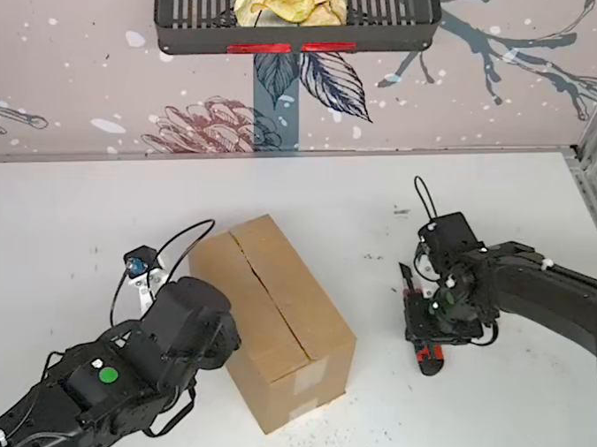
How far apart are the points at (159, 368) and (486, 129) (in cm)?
90.7
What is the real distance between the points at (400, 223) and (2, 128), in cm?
76.8
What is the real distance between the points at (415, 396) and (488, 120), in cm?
58.0
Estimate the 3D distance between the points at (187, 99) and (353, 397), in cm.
60.2
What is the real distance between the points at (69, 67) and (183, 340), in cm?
71.5
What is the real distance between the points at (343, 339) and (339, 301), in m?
0.202
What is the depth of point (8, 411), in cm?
50.5
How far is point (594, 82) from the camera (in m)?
1.166
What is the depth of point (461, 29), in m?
1.088
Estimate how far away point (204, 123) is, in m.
1.232
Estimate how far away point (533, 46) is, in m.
1.108
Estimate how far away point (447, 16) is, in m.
1.067
